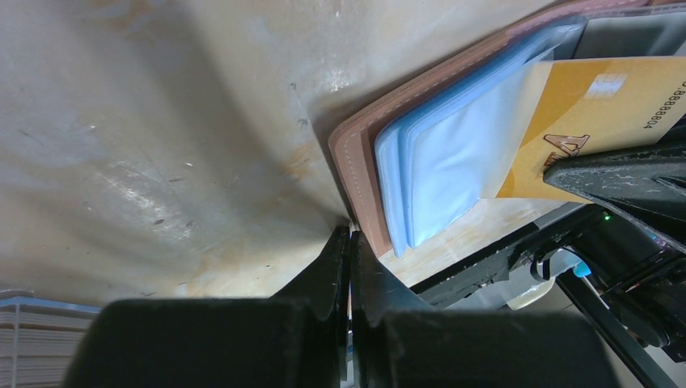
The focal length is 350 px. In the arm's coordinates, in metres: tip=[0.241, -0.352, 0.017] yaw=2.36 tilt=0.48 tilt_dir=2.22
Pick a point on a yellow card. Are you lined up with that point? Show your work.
Yellow card: pixel (611, 107)
Where the gripper would land: (344, 232)
Gap right in the picture ≈ 0.084 m
Gap up in the picture ≈ 0.057 m
Picture right, in the arm's axes = (cos(yaw), sin(yaw)) = (cos(2.36), sin(2.36)) = (-0.710, 0.704)
Picture up, in the arm's axes = (-sin(yaw), cos(yaw)) = (-0.704, -0.710)
Move = gap right × picture right + gap up × picture up = 0.084 × (-0.710, 0.704) + 0.057 × (-0.704, -0.710) = (-0.100, 0.019) m
Goal = tip + move = (0.241, -0.352) + (-0.100, 0.019) = (0.141, -0.333) m
Distance to move = √((-0.100)² + 0.019²) = 0.102 m
Lined up (within 0.02 m)? 0.102 ≥ 0.02, so no
